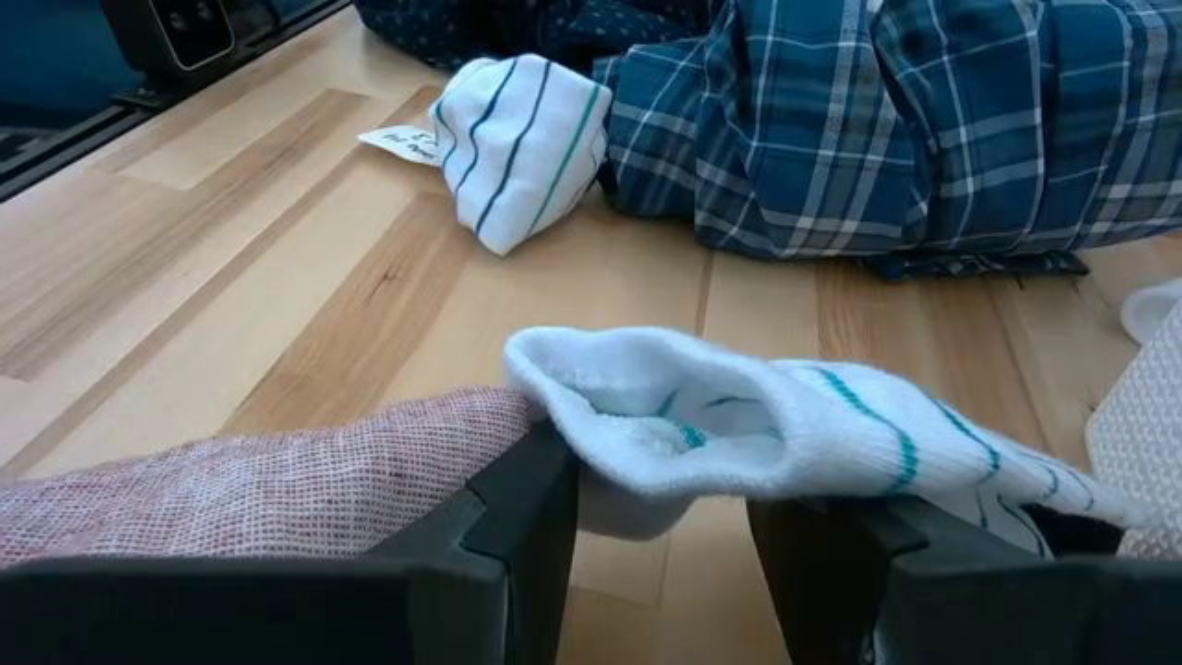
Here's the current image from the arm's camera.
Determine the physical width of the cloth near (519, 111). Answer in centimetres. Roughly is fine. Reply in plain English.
The real-world width of the cloth near (519, 111) is close to 7 cm.

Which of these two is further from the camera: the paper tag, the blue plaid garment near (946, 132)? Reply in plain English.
Between the paper tag and the blue plaid garment near (946, 132), the one lying at greater depth is the paper tag.

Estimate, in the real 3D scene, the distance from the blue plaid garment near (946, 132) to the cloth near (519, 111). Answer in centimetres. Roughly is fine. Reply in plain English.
Measured point to point, the blue plaid garment near (946, 132) and the cloth near (519, 111) are 16 cm apart.

